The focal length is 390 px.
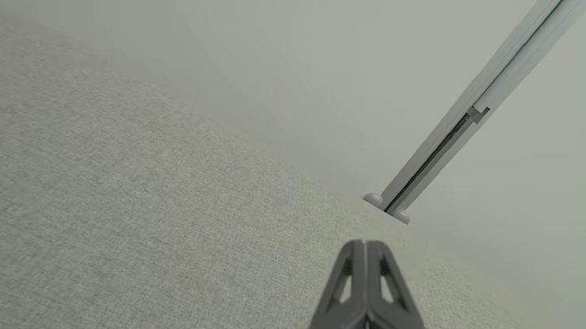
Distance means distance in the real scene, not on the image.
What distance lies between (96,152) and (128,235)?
0.253 ft

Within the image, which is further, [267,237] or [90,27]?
[90,27]

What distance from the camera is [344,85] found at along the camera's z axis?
69.0 cm

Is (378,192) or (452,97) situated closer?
(452,97)

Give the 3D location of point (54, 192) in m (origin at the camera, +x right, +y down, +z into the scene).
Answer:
(-0.132, 0.017, 0.241)

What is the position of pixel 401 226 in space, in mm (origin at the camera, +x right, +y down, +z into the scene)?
(122, 70, 421)

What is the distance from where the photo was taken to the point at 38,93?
317 millimetres

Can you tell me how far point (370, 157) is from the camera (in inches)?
28.94

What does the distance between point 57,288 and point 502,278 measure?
0.88 m

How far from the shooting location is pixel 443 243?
2.589ft

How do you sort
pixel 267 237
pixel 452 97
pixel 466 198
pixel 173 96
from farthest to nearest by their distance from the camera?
pixel 466 198 > pixel 452 97 > pixel 173 96 > pixel 267 237

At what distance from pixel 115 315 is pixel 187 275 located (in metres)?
0.04

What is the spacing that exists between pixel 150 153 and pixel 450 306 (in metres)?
0.28

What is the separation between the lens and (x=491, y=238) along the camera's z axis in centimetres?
76.5

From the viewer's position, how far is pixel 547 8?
59.9 centimetres

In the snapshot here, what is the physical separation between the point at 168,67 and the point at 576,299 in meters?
1.03

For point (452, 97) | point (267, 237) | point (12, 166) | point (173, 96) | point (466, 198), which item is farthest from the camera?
point (466, 198)

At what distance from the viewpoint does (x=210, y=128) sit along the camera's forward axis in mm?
399

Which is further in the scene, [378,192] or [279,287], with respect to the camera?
[378,192]

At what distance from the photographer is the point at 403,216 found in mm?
763

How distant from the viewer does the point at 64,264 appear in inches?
8.10

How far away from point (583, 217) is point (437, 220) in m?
0.32

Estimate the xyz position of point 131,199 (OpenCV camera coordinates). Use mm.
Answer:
(-99, 23, 262)
